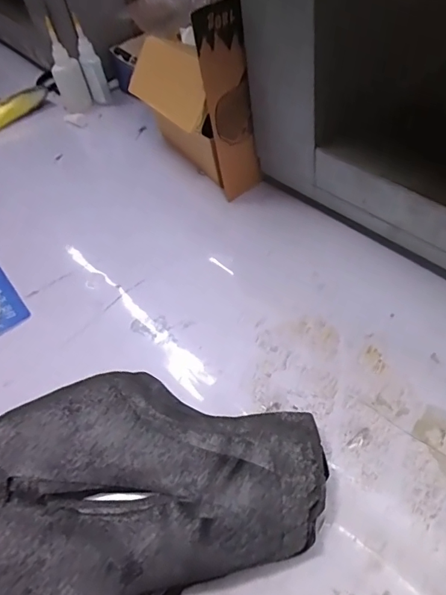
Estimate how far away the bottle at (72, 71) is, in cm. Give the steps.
Endpoints: (46, 17), (82, 112)
Physical span ≈ 16.2 cm
Span in the image = √((82 - 46)² + (112 - 17)²) = 102 px
Focal length ≈ 470 px
Distance = focal length × physical span / span in the image = 470 × 16.2 / 102 = 74.6 cm
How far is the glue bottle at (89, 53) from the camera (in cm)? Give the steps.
Endpoints: (73, 14), (106, 104)
Physical span ≈ 15.5 cm
Span in the image = √((106 - 73)² + (104 - 14)²) = 96 px
Distance = focal length × physical span / span in the image = 470 × 15.5 / 96 = 75.9 cm
